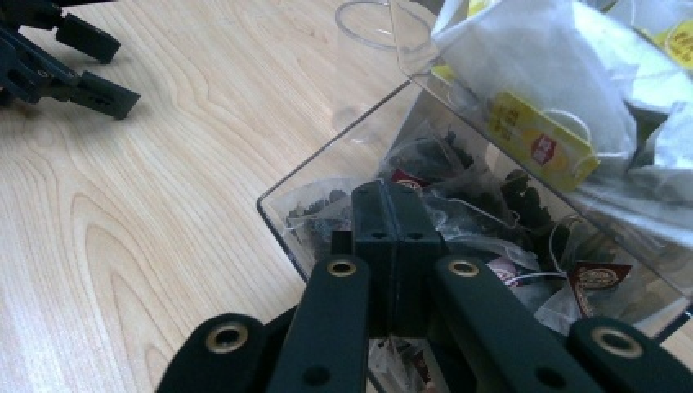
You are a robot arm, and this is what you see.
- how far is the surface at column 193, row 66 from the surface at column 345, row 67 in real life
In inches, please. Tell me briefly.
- Roughly 6.0 in in a straight line.
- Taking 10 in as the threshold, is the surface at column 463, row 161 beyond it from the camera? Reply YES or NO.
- NO.
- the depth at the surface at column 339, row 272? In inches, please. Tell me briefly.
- Around 3.0 in.
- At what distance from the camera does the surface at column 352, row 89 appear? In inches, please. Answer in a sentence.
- I'd say 14.0 in.
